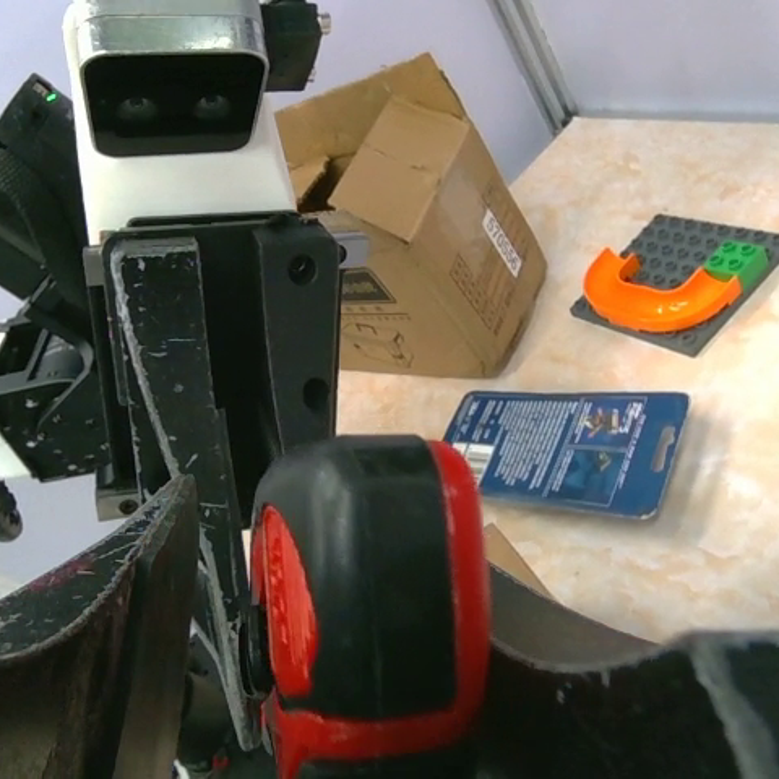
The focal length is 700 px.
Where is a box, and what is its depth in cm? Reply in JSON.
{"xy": [390, 161], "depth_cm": 57.2}
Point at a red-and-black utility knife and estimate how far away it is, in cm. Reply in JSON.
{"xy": [365, 636], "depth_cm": 6.0}
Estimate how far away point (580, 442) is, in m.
0.529
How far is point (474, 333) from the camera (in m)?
0.623
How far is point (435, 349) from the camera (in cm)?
66.7
